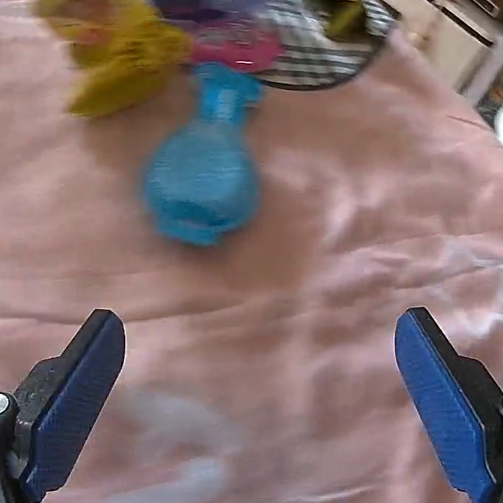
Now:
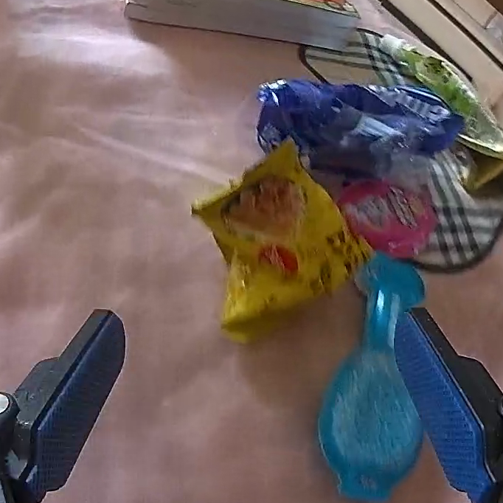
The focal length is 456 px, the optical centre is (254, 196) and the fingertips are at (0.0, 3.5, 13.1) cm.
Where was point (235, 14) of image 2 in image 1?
out of view
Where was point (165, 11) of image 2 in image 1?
out of view
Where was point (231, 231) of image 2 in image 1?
[61, 28]
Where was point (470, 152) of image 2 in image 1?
[321, 2]
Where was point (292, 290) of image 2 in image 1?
[112, 64]
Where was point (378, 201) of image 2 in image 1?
[221, 31]
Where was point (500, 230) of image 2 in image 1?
[363, 67]
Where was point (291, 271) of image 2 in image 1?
[106, 44]
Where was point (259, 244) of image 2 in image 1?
[81, 28]
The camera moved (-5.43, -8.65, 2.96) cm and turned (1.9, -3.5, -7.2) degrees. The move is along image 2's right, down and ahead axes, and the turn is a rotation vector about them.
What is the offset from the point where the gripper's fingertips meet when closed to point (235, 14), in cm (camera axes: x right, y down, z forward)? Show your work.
In image 1: out of view, so can't triangulate
Depth by eye ≈ 26.9 cm
Right of the camera ≈ -1.2 cm
Down from the camera ≈ -11.4 cm
Offset = (right, down, depth) - fingertips = (-1.2, -11.4, 26.9) - (0.0, 3.5, 13.1) = (-1.2, -14.9, 13.8) cm
If I closed now, would that point be between the fingertips? no
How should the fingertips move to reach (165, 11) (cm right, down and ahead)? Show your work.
In image 1: out of view, so can't triangulate
Depth by eye ≈ 25.6 cm
Right of the camera ≈ -5.4 cm
Down from the camera ≈ -11.2 cm
Offset = (right, down, depth) - fingertips = (-5.4, -11.2, 25.6) - (0.0, 3.5, 13.1) = (-5.4, -14.7, 12.5) cm
If I closed now, would that point be between the fingertips? no
